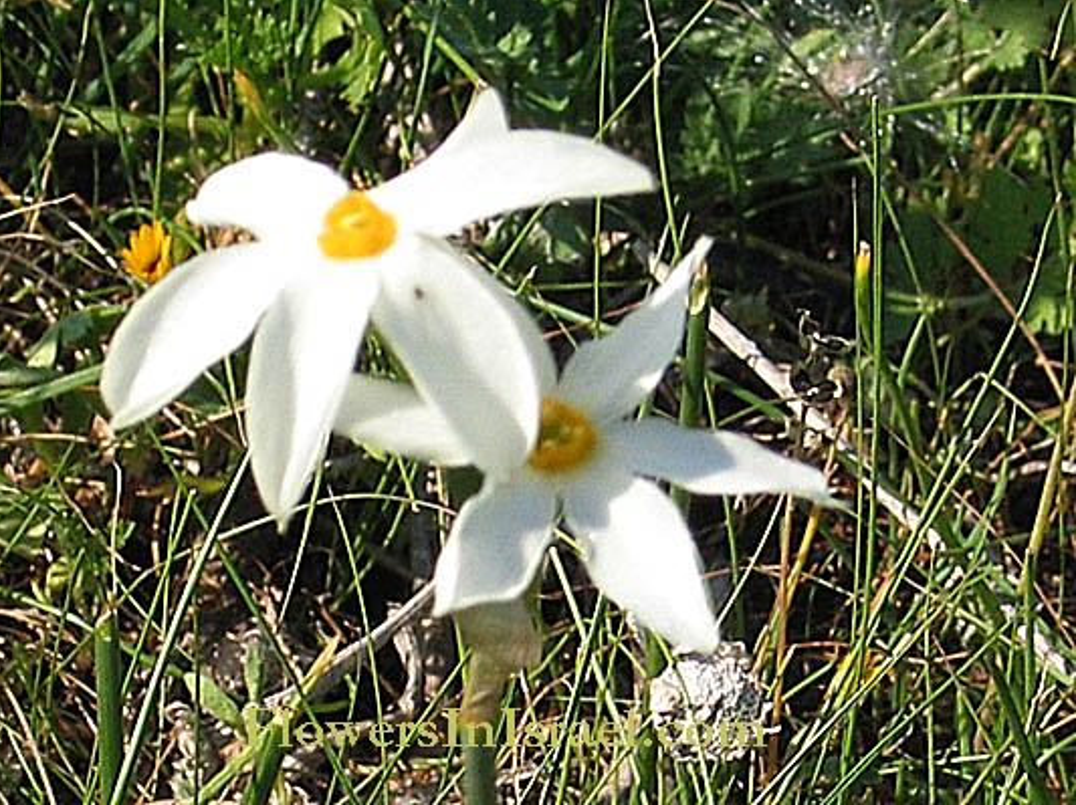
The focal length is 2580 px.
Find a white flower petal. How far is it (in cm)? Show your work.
Pixel: (505, 180)
Opposite edges: (372, 198), (640, 164)
Span in the image = √((640 - 372)² + (198 - 164)²) = 270 px
True span ≈ 1.9 cm
Distance = focal length × true span / span in the image = 2580 × 1.9 / 270 = 18.2 cm
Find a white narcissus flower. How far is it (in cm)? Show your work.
Pixel: (352, 289)
Opposite edges: (101, 394), (651, 176)
Span in the image = √((651 - 101)² + (394 - 176)²) = 592 px
True span ≈ 4.1 cm
Distance = focal length × true span / span in the image = 2580 × 4.1 / 592 = 17.9 cm
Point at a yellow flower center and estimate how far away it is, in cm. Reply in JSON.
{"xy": [562, 438], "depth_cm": 18.6}
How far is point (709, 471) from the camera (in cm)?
18.3
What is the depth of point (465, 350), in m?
0.18
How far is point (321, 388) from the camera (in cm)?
17.7
